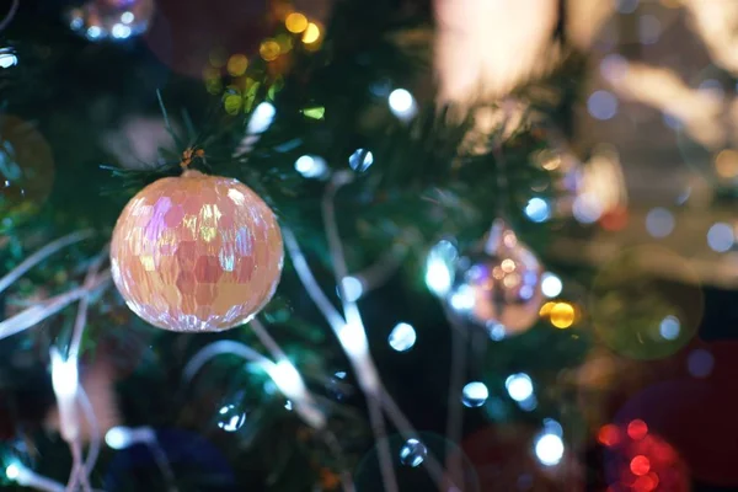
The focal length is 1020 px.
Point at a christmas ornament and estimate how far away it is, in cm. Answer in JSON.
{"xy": [196, 253], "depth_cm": 35.6}
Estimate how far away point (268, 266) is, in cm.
36.5
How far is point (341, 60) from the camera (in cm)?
44.9
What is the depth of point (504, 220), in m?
0.486
